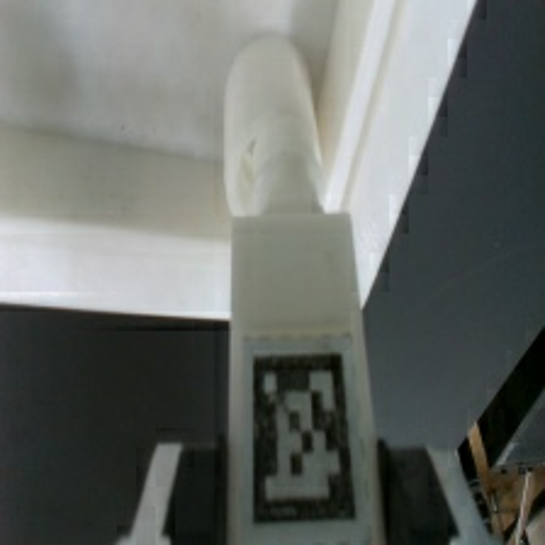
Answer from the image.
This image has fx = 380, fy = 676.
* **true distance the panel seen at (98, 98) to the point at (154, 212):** 3.0 cm
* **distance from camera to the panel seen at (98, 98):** 13.8 cm
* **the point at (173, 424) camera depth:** 24.9 cm
